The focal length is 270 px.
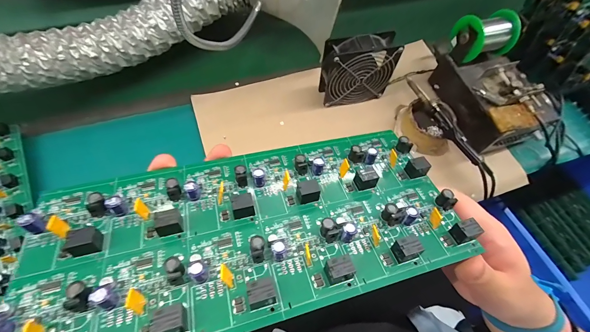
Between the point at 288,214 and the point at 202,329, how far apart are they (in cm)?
8.8

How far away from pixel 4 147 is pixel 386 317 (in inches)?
26.94

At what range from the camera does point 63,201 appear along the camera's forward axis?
202 millimetres

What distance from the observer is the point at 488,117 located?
423 mm

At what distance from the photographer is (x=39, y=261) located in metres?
0.172

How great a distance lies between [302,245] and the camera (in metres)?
0.187

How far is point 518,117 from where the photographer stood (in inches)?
16.17

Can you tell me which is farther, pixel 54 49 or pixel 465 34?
pixel 465 34

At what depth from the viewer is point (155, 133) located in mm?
469

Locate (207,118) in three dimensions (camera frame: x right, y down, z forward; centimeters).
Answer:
(-15.1, -8.2, 47.6)

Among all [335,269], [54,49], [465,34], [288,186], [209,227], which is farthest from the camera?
[465,34]

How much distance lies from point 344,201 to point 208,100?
14.50 inches

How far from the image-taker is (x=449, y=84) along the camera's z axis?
491 mm

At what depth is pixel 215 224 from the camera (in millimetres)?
195

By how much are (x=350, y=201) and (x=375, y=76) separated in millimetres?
323

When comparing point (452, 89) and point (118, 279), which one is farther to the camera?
point (452, 89)

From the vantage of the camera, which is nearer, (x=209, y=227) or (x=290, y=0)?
(x=209, y=227)

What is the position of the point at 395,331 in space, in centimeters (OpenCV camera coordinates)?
(16.2, 26.5, 43.0)

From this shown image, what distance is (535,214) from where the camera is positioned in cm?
76.6

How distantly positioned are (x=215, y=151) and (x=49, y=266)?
0.424 ft

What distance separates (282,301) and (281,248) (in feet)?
0.100

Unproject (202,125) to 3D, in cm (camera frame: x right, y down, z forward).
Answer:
(-15.9, -6.9, 47.1)

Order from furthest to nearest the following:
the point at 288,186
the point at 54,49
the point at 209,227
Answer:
1. the point at 54,49
2. the point at 288,186
3. the point at 209,227
